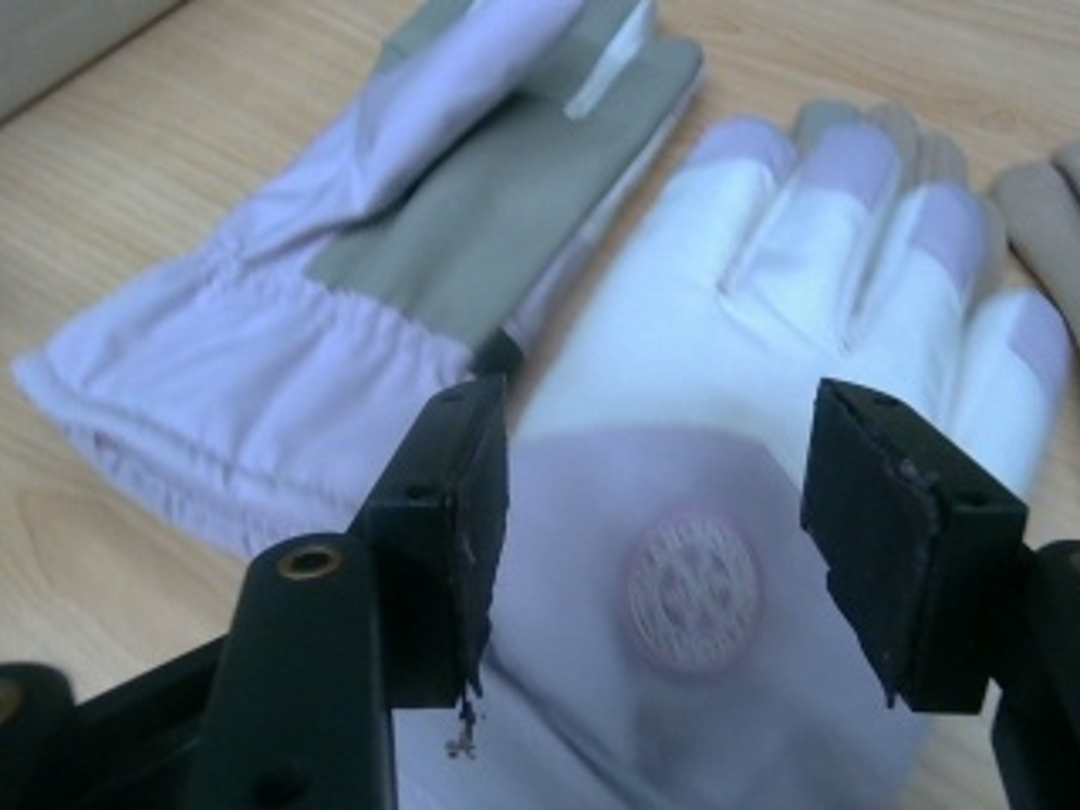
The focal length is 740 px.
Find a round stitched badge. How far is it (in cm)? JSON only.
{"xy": [693, 582], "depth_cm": 13.9}
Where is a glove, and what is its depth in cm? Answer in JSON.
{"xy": [237, 383], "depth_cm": 17.2}
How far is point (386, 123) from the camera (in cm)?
20.8
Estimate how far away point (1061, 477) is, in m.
0.194
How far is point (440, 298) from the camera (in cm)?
19.5
